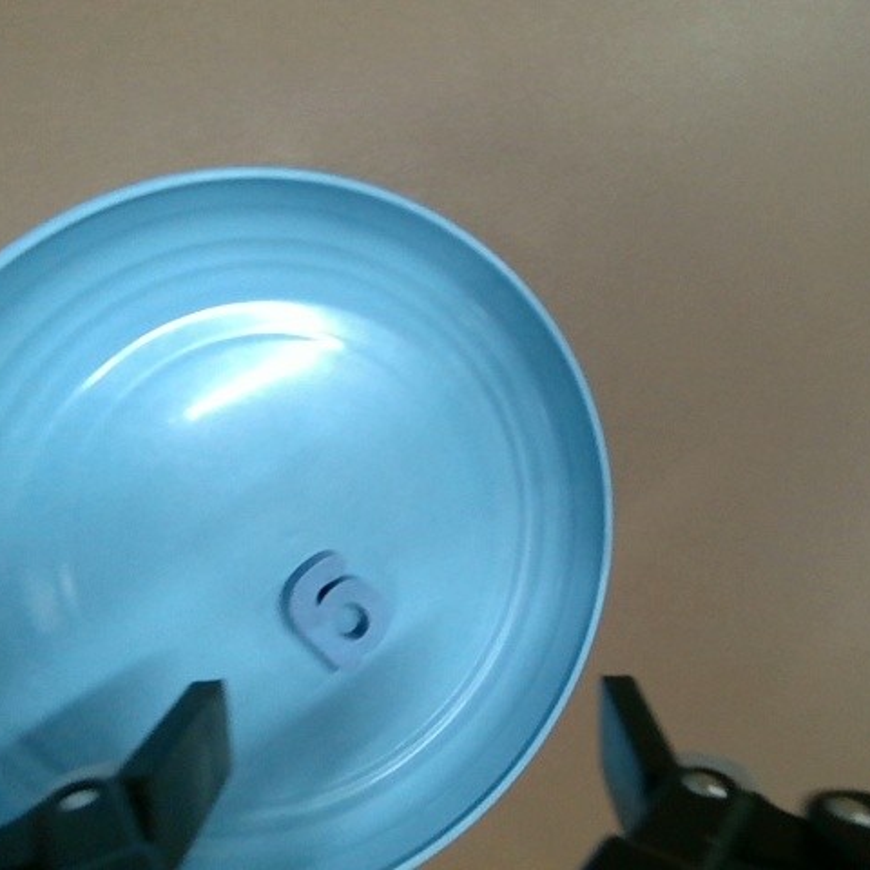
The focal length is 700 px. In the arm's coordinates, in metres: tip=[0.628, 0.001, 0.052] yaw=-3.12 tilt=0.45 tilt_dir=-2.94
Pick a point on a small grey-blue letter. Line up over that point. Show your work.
Small grey-blue letter: at (332, 611)
Going straight down, the gripper lands at: (356, 638)
Offset right in the picture ≈ -0.008 m
Offset up in the picture ≈ 0.009 m
Picture right, in the arm's axes = (cos(yaw), sin(yaw)) = (cos(-3.12), sin(-3.12)) = (-1.000, -0.022)
Picture up, in the arm's axes = (-sin(yaw), cos(yaw)) = (0.022, -1.000)
Move = offset right × picture right + offset up × picture up = -0.008 × (-1.000, -0.022) + 0.009 × (0.022, -1.000) = (0.008, -0.009) m
New position = tip + move = (0.628, 0.001) + (0.008, -0.009) = (0.636, -0.008) m
Length of the move = √(0.008² + (-0.009)²) = 0.012 m
Lined up to begin with (within 0.02 m)? 0.012 < 0.02, so yes
